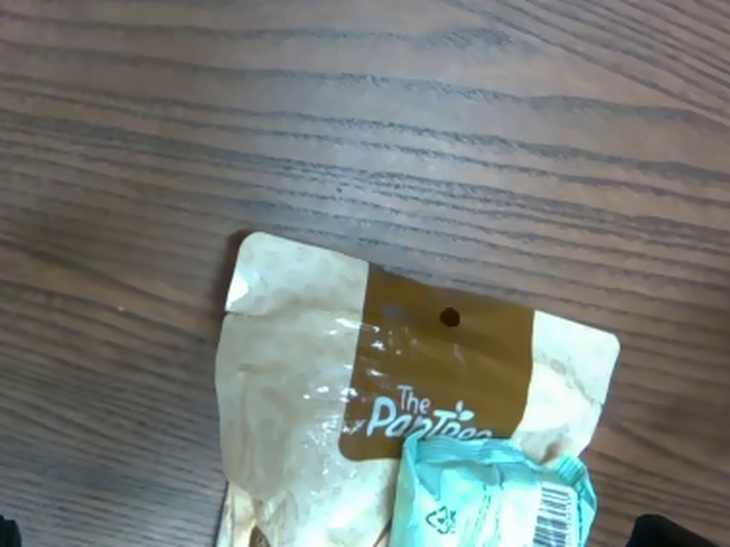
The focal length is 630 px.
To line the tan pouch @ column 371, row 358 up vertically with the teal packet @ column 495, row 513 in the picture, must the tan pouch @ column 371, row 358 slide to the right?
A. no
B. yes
B.
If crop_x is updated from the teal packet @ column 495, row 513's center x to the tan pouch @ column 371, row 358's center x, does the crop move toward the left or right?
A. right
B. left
B.
